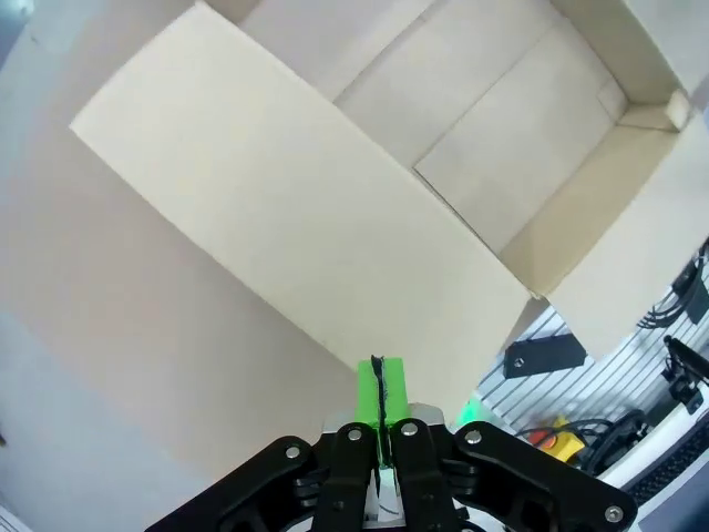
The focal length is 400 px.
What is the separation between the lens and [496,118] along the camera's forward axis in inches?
13.85

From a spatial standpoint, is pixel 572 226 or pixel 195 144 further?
pixel 572 226

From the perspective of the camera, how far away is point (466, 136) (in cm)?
35.8

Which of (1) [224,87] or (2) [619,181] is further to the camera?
(2) [619,181]

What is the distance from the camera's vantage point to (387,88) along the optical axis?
0.345 metres

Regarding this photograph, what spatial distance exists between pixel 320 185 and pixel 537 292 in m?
0.192

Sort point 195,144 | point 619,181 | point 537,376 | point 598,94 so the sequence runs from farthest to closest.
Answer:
point 537,376
point 598,94
point 619,181
point 195,144

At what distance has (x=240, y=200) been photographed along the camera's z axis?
0.789ft

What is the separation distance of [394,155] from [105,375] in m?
0.442

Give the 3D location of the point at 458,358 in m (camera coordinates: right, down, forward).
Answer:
(0.078, 0.064, 0.284)

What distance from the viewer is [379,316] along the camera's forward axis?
265mm

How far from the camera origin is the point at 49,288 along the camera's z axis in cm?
40.5

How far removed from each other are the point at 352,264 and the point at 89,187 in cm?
32.0

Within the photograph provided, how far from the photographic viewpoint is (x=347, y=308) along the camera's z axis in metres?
0.259

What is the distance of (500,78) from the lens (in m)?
0.341

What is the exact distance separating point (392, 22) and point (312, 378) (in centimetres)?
38.0

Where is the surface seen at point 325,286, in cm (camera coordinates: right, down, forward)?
(-1.7, 1.0, 25.5)

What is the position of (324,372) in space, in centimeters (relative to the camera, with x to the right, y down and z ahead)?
(-3.1, 11.3, 43.8)

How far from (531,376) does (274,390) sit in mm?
427

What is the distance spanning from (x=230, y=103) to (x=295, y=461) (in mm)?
227

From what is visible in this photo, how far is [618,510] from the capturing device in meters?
0.061

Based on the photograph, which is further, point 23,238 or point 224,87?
point 23,238

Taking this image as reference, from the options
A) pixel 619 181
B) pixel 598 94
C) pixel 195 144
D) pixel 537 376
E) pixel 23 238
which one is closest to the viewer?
pixel 195 144
